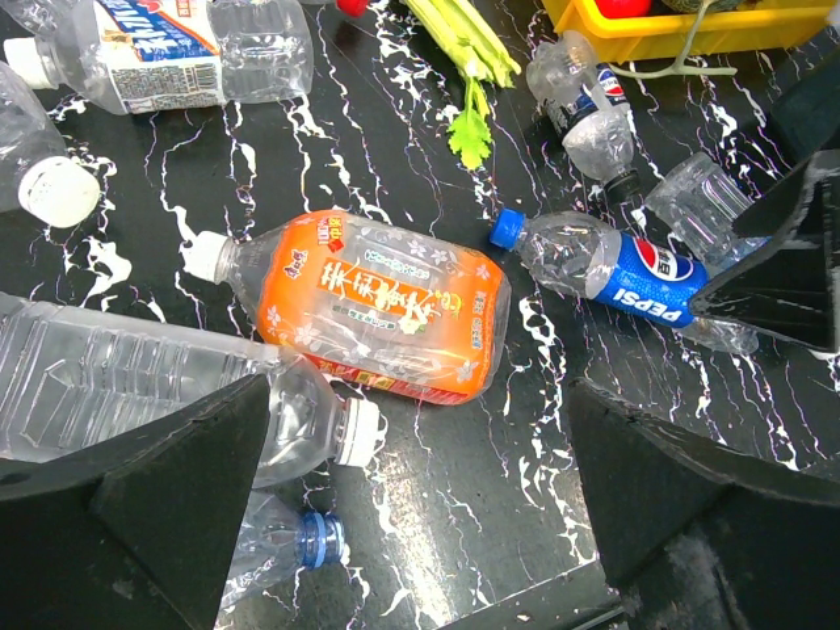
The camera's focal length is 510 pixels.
forward gap from the jaw tips along the gripper's pointing direction to the orange bottle at (395, 309) - 4.8 inches
the blue-labelled bottle at (579, 256) range from camera - 15.4 inches
lateral gap from the gripper to the orange bottle at (395, 309) - left: 0.6 inches
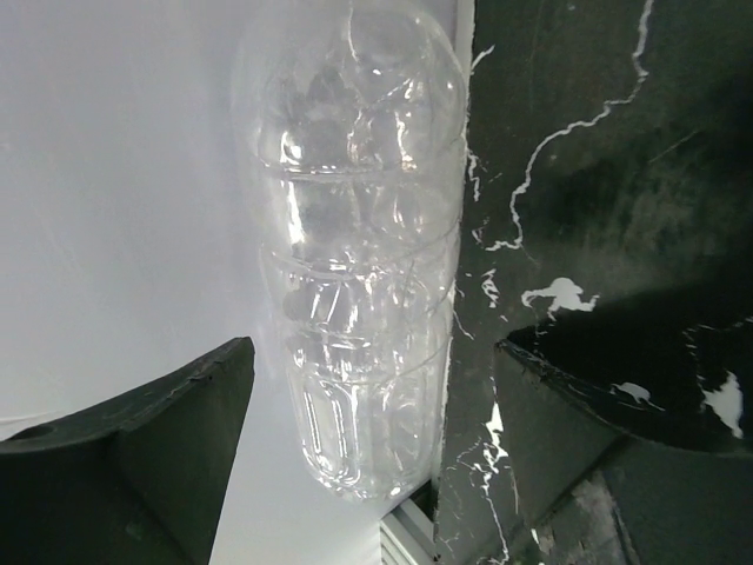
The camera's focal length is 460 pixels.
forward gap from the jaw tips along the gripper's pointing direction to the bottle at (348, 88) - 1.4 inches
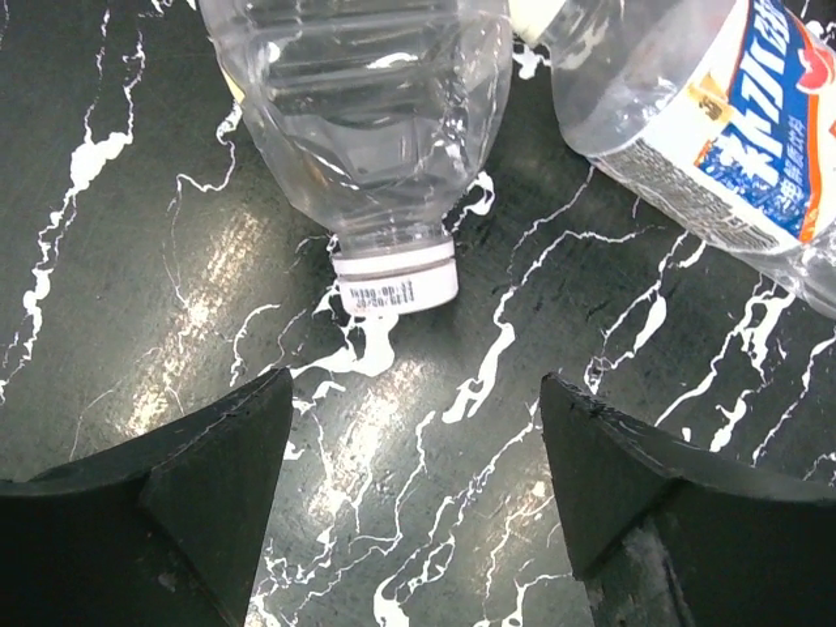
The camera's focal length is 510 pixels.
forward gap from the jaw tips along the gripper's pointing direction to the white cap at (408, 281) - 1.0 inches
